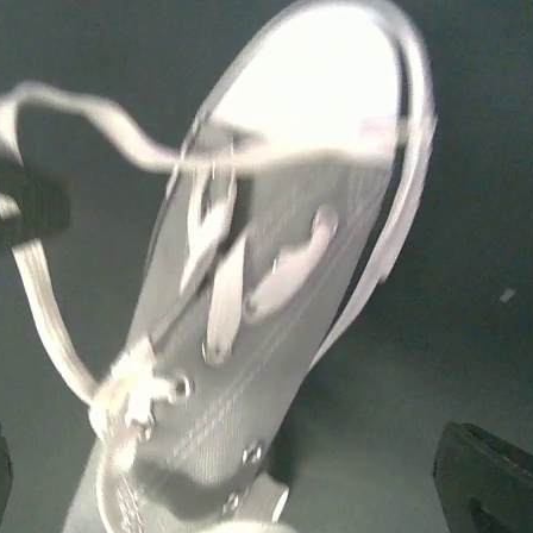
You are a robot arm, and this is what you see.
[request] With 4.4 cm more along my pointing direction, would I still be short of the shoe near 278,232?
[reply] yes
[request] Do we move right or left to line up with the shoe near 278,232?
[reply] right
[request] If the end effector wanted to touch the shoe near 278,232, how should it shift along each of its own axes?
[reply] right 1.7 cm, then up 2.6 cm, then forward 5.9 cm
